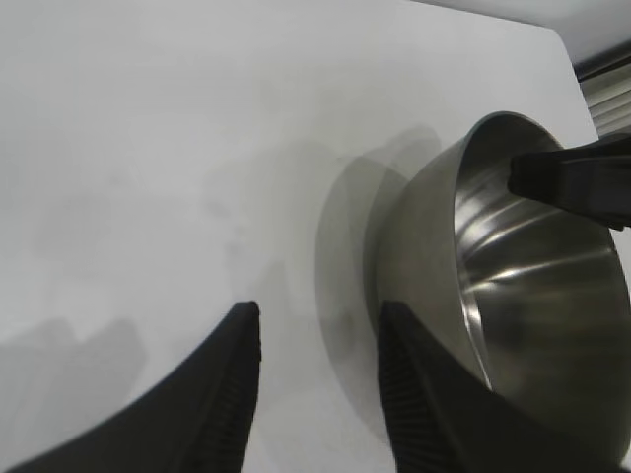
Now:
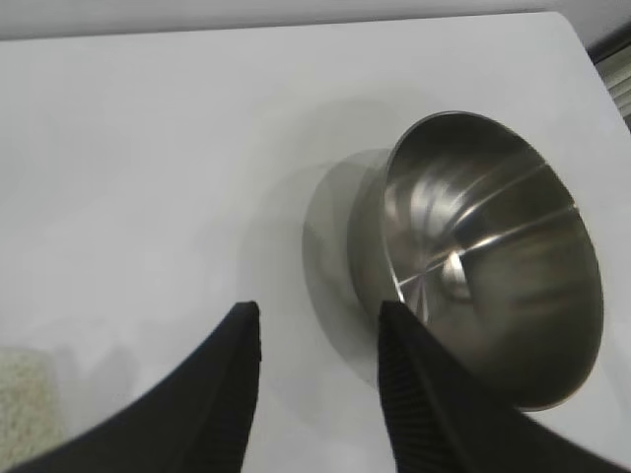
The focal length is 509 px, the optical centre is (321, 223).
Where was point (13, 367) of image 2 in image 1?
out of view
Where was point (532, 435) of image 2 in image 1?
on the gripper
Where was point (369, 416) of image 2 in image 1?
out of view
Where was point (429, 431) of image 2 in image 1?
on the gripper
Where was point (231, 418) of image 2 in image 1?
on the gripper
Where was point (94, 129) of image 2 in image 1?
out of view
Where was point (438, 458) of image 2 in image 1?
on the gripper
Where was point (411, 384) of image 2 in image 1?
on the gripper
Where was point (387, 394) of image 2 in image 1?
on the gripper
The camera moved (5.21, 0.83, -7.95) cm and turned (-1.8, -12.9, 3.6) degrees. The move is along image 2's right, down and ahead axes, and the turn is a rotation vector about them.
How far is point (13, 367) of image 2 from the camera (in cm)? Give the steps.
Same point in image 1: out of view, so can't triangulate
Depth ≈ 24.4 cm
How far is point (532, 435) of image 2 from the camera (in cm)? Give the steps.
Same point in image 1: it moves with the camera, so can't triangulate
Depth ≈ 7.1 cm
